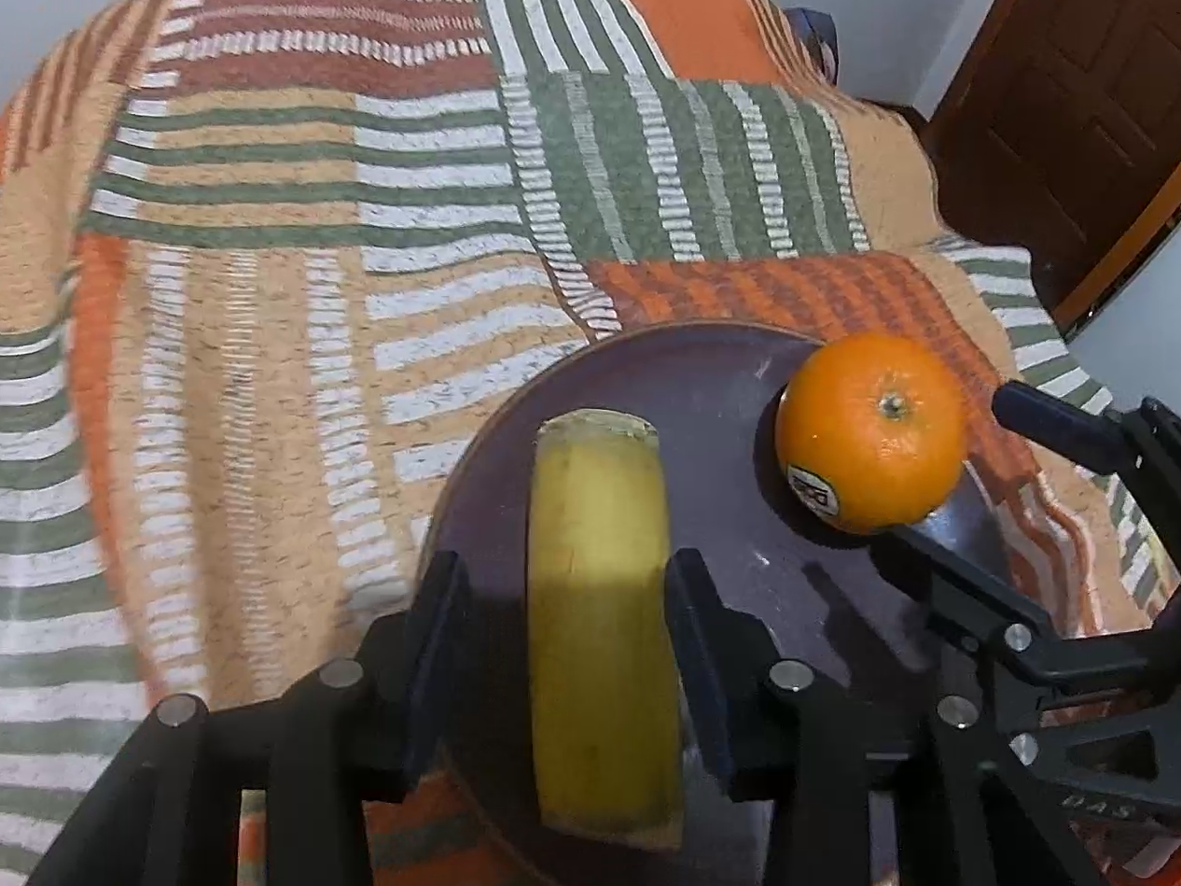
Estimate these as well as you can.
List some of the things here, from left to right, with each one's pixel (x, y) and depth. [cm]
1. yellow object: [604, 690], 11.8 cm
2. orange fruit: [870, 429], 14.3 cm

